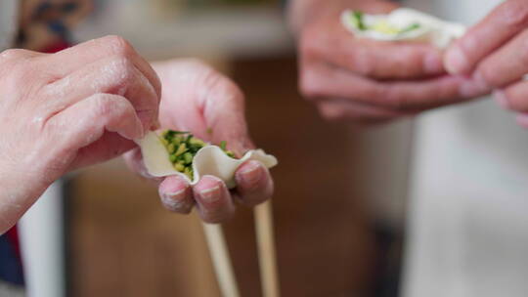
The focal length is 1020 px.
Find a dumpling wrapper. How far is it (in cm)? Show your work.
Position in the image: (199, 161)
Endpoints: (143, 156), (276, 164)
Apparent span = √((276 - 143)² + (164 - 156)²) = 133 px
Physical span ≈ 8.5 cm
Depth = focal length · physical span / apparent span = 1020 · 8.5 / 133 = 65.2 cm
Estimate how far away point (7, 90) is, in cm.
59.0
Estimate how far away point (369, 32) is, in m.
0.90
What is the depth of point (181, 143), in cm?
68.1
